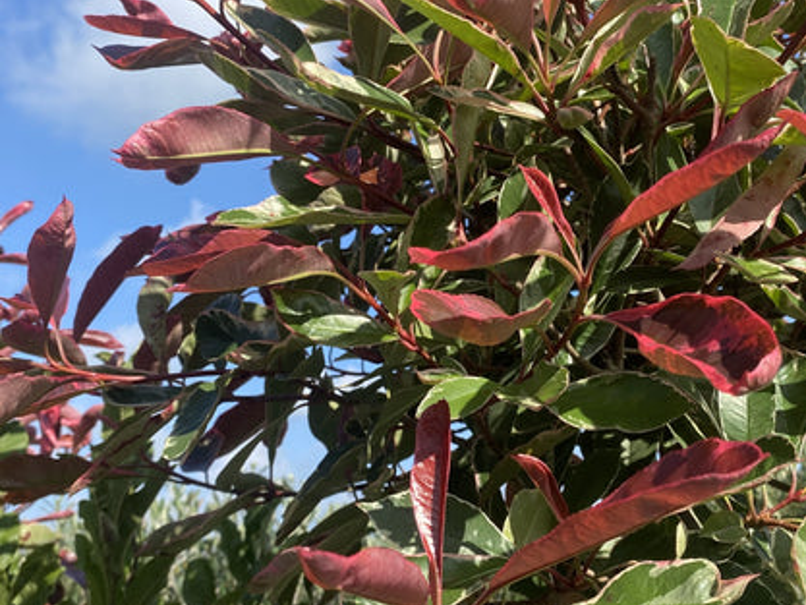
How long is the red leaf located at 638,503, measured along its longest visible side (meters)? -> I'd put the red leaf located at 638,503 at 0.092 metres.
